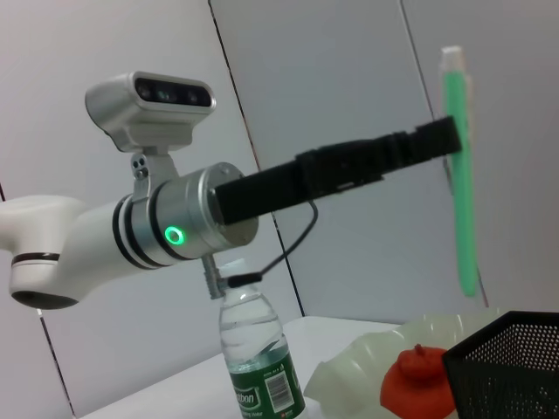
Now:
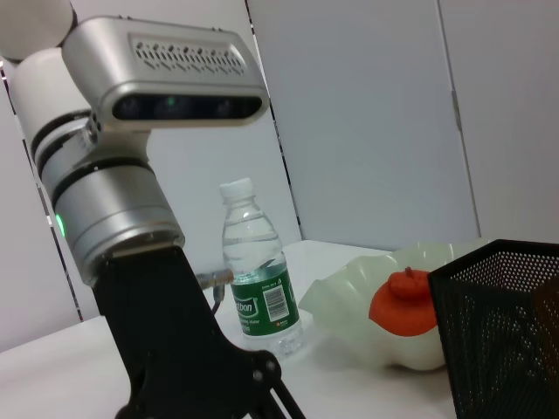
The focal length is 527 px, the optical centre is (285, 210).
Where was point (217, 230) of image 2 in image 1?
[214, 311]
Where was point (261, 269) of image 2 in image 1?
[262, 354]
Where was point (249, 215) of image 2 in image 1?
[246, 296]
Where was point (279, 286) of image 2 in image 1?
[282, 372]
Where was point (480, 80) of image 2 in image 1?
[470, 148]
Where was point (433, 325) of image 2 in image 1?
[451, 410]
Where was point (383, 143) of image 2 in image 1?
[378, 214]
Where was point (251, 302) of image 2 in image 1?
[252, 392]
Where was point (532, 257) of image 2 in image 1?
[548, 328]
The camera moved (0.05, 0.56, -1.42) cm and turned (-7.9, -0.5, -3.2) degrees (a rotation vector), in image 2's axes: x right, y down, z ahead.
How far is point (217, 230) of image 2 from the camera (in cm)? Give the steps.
In image 1: (214, 311)
Lens distortion: small
With the camera's turn undone = (214, 311) rotated by (7.9, 0.5, 3.2) degrees = (216, 233)
Shift in y = 233 - 230 = 3 px, too small to triangulate
Depth ≈ 93.3 cm
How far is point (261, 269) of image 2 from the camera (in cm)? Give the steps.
In image 1: (262, 354)
Lens distortion: small
With the camera's turn undone = (262, 354) rotated by (7.9, 0.5, 3.2) degrees = (261, 277)
Shift in y = 277 - 269 = 8 px, too small to triangulate
Depth ≈ 50.7 cm
